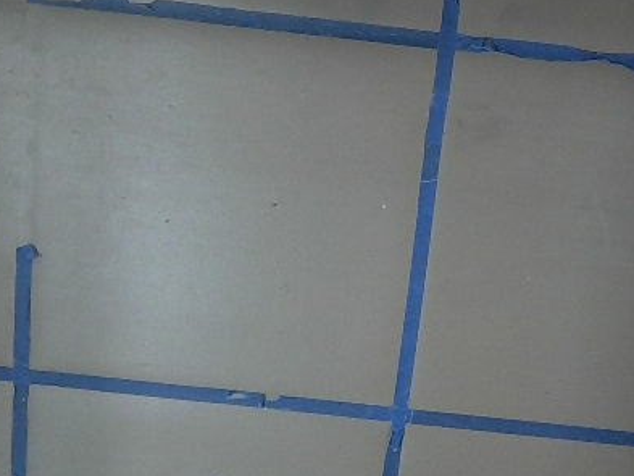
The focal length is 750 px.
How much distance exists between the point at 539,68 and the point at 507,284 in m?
0.14

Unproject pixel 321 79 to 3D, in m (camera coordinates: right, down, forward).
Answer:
(0.003, -0.095, 0.452)

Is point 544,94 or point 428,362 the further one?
point 428,362

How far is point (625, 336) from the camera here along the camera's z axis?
0.47 meters

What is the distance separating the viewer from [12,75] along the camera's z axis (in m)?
0.47

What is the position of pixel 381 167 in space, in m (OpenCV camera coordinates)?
(0.040, -0.044, 0.459)

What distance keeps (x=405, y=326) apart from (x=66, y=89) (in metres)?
0.25

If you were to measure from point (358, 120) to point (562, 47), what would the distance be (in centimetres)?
12.9

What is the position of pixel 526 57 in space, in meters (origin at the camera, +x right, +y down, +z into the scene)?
(0.125, -0.108, 0.437)

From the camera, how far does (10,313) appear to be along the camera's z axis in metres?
0.50

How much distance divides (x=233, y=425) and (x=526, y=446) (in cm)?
19.3

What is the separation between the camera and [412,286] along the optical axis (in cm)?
47.2

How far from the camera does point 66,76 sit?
0.47 meters

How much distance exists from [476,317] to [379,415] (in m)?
0.09

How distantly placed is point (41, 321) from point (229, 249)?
5.15 inches

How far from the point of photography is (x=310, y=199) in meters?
0.47

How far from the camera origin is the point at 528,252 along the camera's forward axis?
461 millimetres

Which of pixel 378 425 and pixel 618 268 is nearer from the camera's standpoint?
pixel 618 268

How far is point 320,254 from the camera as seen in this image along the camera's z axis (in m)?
0.47

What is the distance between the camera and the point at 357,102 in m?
0.45

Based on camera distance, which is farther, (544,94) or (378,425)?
(378,425)
